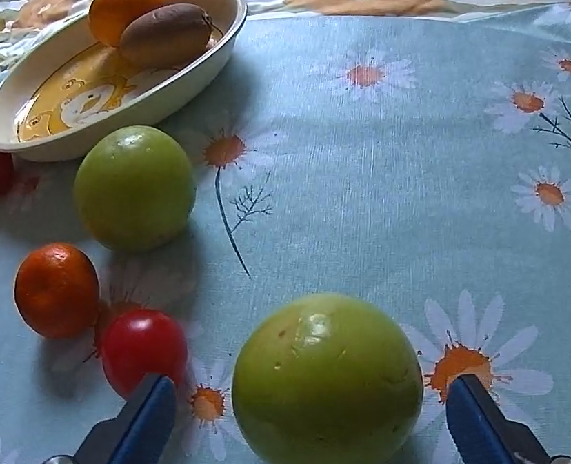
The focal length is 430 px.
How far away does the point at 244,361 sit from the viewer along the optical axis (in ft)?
0.339

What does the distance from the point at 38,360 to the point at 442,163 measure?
20.7 centimetres

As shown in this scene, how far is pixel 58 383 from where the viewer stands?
15.1 centimetres

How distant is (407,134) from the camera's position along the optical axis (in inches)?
8.07

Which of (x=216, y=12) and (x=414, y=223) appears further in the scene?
(x=216, y=12)

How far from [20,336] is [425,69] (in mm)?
268

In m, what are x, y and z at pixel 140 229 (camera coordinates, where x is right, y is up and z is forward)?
(-0.056, 0.001, 0.157)

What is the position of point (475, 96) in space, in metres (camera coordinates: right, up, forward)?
(0.108, 0.080, 0.218)

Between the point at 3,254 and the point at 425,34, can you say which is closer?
the point at 3,254

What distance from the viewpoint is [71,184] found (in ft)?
0.730

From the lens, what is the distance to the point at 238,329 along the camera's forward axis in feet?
0.510

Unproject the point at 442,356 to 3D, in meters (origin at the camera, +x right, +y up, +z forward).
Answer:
(0.055, -0.043, 0.137)

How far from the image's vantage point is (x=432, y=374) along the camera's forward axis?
134 millimetres

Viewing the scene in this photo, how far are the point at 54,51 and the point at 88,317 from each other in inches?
10.44

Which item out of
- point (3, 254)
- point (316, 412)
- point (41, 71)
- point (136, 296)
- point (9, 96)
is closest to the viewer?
point (316, 412)

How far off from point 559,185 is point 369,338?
145mm

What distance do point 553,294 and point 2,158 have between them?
30.3 centimetres

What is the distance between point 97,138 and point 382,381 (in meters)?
0.185

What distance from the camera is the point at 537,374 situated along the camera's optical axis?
12.6 cm

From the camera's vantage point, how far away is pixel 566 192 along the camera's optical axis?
0.560ft

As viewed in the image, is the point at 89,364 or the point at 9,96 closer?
the point at 89,364

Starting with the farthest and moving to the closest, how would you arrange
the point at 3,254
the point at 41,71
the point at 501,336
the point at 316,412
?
the point at 41,71 > the point at 3,254 > the point at 501,336 > the point at 316,412

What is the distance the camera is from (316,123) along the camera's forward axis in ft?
0.715
